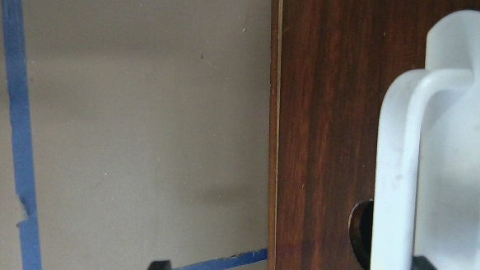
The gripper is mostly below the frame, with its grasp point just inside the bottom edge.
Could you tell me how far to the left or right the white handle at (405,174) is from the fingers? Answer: Right by 3.7 centimetres
